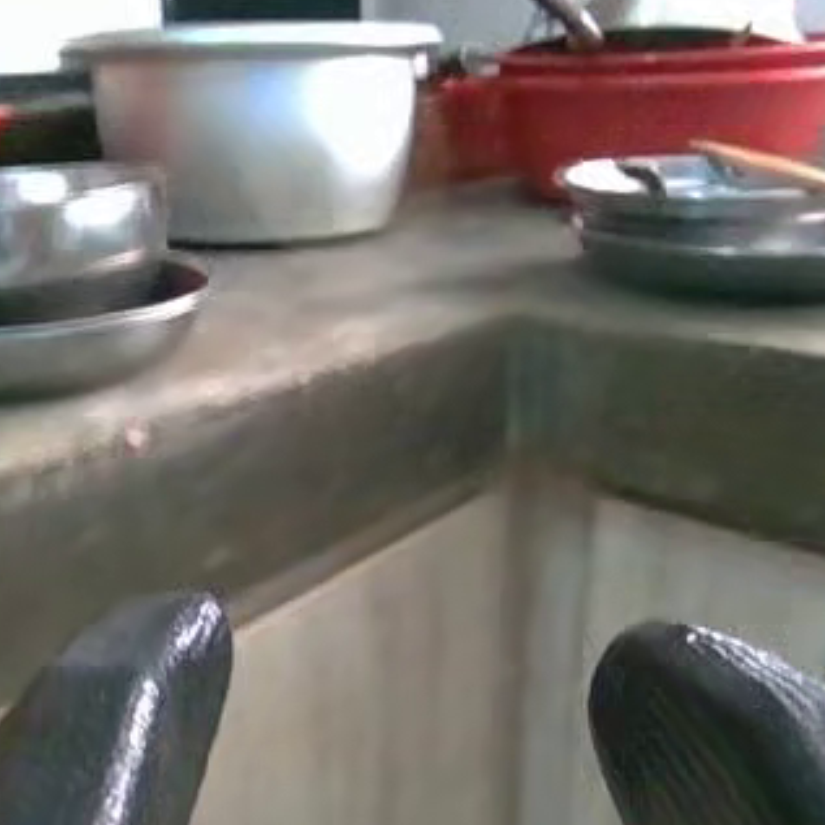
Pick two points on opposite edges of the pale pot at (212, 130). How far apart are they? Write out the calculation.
Physical size ~ 20.1 cm
Opposite edges: (96, 129), (413, 134)
Apparent size = sqrt((413 - 96)**2 + (134 - 129)**2) = 317 px
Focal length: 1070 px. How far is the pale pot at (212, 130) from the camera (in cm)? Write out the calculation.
Depth = focal length * physical size / apparent size = 1070 * 20.1 / 317 = 67.8 cm
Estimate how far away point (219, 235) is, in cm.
66.1
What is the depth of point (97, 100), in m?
0.663
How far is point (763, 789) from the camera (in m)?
0.071
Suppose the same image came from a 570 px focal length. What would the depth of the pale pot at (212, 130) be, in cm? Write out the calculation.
Depth = focal length * physical size / apparent size = 570 * 20.1 / 317 = 36.1 cm
